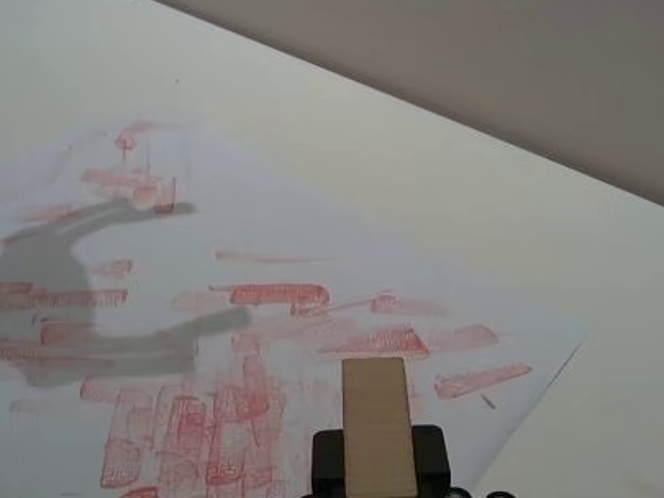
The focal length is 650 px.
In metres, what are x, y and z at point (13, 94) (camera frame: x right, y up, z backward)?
(-0.203, 0.099, -0.425)

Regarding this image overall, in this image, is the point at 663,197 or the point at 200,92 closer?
the point at 663,197

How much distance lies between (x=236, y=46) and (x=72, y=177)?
8.08 inches

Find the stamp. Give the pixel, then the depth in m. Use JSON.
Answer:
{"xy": [377, 444], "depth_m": 0.156}

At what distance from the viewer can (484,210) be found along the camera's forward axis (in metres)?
0.35

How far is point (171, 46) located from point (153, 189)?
196 millimetres

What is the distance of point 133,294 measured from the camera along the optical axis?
0.28 m

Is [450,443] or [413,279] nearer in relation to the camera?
[450,443]

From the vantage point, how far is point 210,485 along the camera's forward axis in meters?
0.21

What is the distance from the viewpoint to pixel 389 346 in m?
0.27

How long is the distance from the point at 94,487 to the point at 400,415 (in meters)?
0.11

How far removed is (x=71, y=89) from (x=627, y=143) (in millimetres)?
351

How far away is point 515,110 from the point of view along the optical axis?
1.335ft

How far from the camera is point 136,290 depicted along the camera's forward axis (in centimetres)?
28.6

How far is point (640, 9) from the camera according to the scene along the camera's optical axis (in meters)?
0.34

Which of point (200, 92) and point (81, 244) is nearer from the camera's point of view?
point (81, 244)

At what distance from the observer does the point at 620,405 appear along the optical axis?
0.809 feet

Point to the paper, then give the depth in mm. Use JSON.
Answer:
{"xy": [215, 380], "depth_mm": 247}

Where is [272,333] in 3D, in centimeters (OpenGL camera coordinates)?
(-2.4, -3.5, -26.8)
